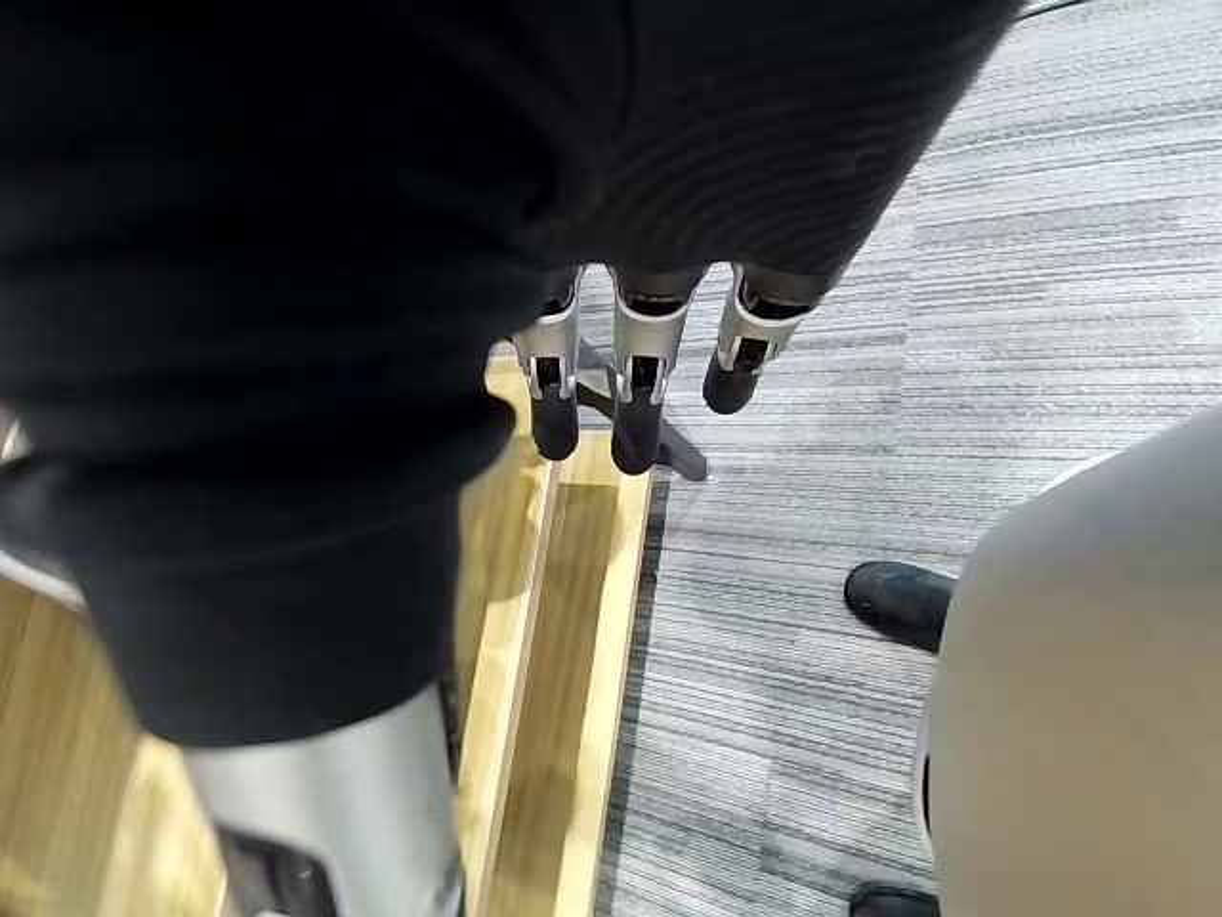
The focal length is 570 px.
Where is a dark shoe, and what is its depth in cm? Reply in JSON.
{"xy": [902, 600], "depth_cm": 48.5}
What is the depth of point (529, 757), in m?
0.51
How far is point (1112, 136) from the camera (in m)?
0.51
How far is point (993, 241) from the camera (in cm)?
53.1
